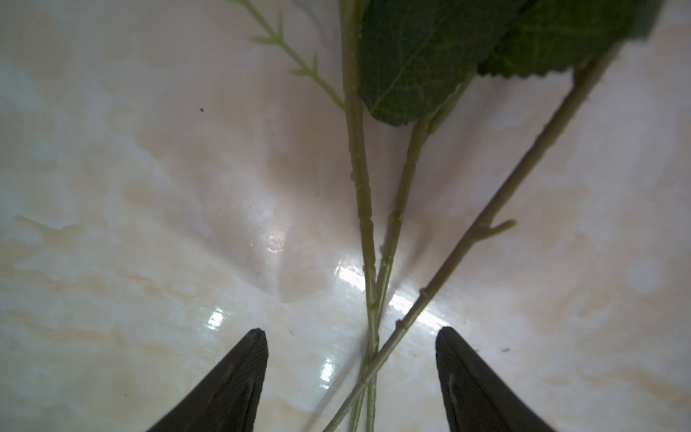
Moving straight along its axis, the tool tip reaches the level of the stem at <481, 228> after 1.6 centimetres.
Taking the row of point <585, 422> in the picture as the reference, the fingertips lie above it.
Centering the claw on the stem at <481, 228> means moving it 5.0 centimetres to the right and 4.0 centimetres up.
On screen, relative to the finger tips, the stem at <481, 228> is higher.
